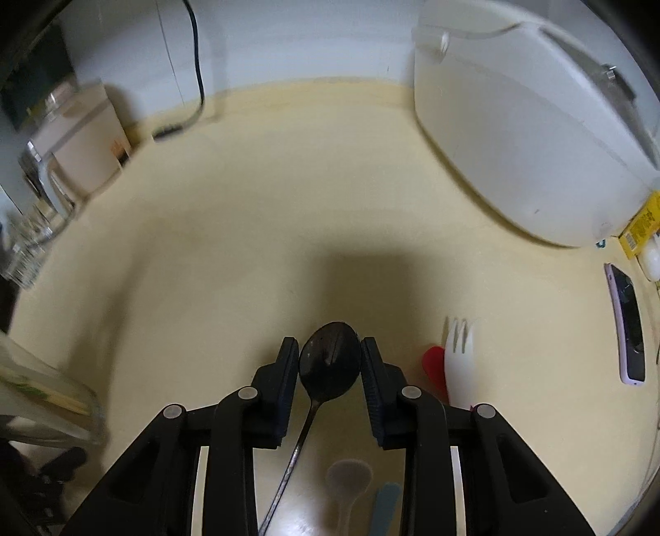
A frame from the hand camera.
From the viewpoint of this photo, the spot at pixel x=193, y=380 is 0.143 m away.
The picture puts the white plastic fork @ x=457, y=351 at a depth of 0.145 m.
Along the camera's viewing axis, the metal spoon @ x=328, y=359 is 0.111 m out.
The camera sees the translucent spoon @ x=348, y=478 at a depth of 0.111 m.
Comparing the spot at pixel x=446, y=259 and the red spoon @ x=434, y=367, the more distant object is the spot at pixel x=446, y=259.
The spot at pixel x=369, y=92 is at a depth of 0.331 m.
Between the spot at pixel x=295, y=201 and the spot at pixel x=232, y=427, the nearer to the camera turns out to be the spot at pixel x=232, y=427.
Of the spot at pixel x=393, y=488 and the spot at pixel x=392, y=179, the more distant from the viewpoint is the spot at pixel x=392, y=179.
